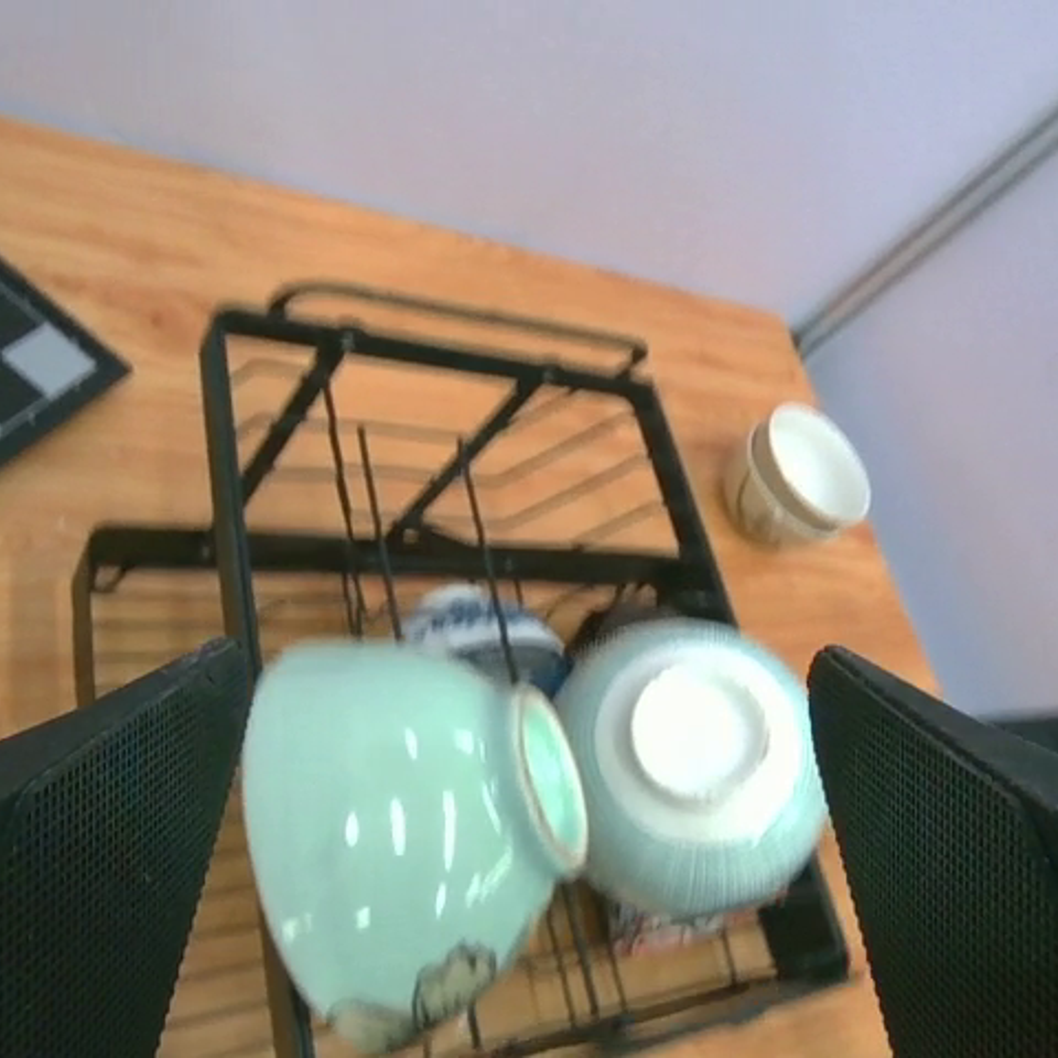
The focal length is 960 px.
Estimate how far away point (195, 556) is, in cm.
51.7
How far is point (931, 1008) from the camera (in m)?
0.101
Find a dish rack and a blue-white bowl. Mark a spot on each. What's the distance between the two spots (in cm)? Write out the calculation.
Dish rack: pixel (514, 490), depth ≈ 72.1 cm
Blue-white bowl: pixel (684, 704), depth ≈ 32.2 cm
Gap in the image plane ≈ 11.2 cm
Depth gap = 72.1 - 32.2 = 39.9 cm
Total distance = sqrt(gap in the image plane^2 + depth gap^2) = sqrt(11.2^2 + 39.9^2) = 41.4 cm
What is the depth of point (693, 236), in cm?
91.4
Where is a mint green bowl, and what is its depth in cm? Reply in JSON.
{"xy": [417, 814], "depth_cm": 24.1}
